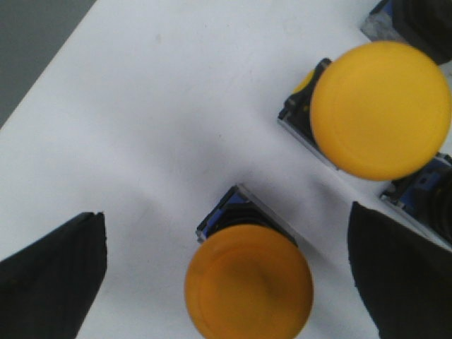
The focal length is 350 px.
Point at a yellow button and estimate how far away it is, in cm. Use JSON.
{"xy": [380, 104], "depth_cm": 9.6}
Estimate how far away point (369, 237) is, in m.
0.093
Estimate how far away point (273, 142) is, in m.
0.173
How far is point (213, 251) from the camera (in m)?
0.102
